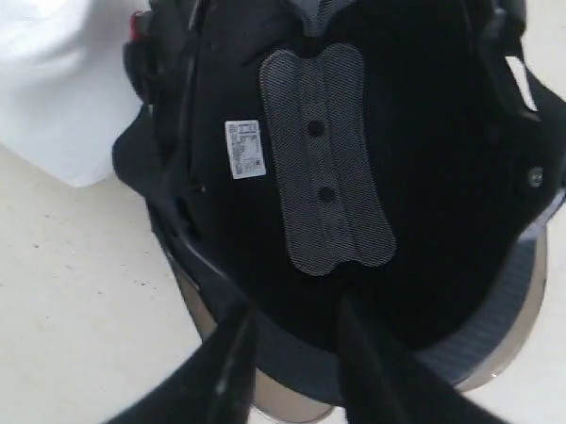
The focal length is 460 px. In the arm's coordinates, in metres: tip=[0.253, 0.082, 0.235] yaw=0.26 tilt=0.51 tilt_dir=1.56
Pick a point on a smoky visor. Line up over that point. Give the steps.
Smoky visor: pixel (297, 403)
Going straight down, the gripper lands at: (245, 289)
Offset right in the picture ≈ 0.029 m
Offset up in the picture ≈ -0.063 m
Picture right, in the arm's axes = (cos(yaw), sin(yaw)) = (cos(0.26), sin(0.26)) = (0.966, 0.257)
Picture up, in the arm's axes = (-sin(yaw), cos(yaw)) = (-0.257, 0.966)
Move = offset right × picture right + offset up × picture up = 0.029 × (0.966, 0.257) + (-0.063) × (-0.257, 0.966) = (0.044, -0.053) m
Target = tip + move = (0.253, 0.082) + (0.044, -0.053) = (0.297, 0.029) m
Length of the move = √(0.044² + (-0.053)²) = 0.069 m
Already lined up (within 0.02 m)? 0.069 ≥ 0.02, so no
